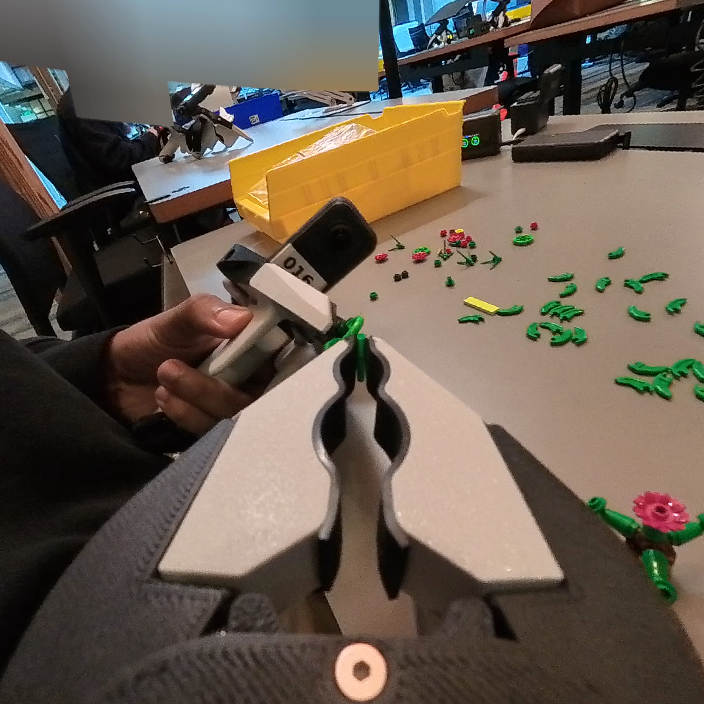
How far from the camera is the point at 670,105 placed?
2394 millimetres

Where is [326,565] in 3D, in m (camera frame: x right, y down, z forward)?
(-0.004, 0.037, 0.072)

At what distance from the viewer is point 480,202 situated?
542 mm

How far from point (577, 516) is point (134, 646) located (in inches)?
2.76

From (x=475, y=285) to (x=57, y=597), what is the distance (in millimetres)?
356

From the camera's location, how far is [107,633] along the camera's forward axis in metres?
0.06

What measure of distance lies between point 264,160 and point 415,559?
2.330ft

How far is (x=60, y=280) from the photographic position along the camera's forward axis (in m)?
1.29

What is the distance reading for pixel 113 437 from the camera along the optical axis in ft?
0.77

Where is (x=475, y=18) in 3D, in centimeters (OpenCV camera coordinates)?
(63.2, -168.6, 225.6)

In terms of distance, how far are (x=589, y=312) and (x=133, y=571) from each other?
31.5 centimetres

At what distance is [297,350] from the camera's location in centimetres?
23.1

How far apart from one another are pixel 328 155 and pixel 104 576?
1.715 ft

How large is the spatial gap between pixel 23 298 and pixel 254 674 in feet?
3.97

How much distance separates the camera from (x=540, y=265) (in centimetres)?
37.0

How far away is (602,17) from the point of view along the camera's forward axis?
1.70 meters

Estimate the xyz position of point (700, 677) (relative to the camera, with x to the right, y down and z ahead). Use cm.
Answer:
(4.4, 4.1, 4.9)

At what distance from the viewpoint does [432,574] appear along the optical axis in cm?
6.6
